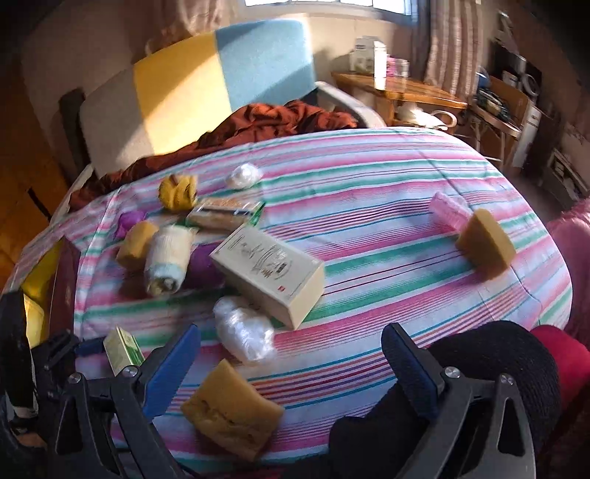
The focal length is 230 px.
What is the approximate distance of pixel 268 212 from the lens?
11.99 inches

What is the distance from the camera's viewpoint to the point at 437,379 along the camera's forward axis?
0.060 metres

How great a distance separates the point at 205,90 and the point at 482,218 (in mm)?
977

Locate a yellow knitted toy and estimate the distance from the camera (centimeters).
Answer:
(178,192), 30.6 centimeters

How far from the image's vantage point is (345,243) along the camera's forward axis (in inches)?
10.23

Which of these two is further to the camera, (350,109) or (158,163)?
(350,109)

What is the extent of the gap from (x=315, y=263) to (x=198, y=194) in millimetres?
263

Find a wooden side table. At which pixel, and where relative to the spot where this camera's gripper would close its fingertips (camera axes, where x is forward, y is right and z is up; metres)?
[398, 90], offset (0.497, 0.421, 0.683)

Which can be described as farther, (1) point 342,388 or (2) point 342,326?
(2) point 342,326

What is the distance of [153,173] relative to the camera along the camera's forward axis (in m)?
0.429

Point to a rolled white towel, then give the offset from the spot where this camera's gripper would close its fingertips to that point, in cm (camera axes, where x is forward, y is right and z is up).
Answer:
[167,260], offset (6.3, -11.7, 3.4)

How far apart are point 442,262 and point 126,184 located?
2.119ft

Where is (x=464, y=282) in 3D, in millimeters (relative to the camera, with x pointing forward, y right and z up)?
(206, 204, -30)

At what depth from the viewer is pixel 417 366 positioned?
71mm

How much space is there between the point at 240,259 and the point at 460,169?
45.4 cm

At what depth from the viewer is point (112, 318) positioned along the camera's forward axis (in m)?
0.221

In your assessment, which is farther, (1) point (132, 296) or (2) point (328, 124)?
(2) point (328, 124)

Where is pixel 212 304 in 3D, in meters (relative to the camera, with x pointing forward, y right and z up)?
(0.228, -0.083, -0.050)

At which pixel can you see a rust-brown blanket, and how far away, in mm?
(265,122), 552 mm

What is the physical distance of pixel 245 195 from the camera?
0.332 meters

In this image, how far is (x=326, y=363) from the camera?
0.181 metres

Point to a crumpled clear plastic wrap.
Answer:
(245, 332)

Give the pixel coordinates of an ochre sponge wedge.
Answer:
[485,247]
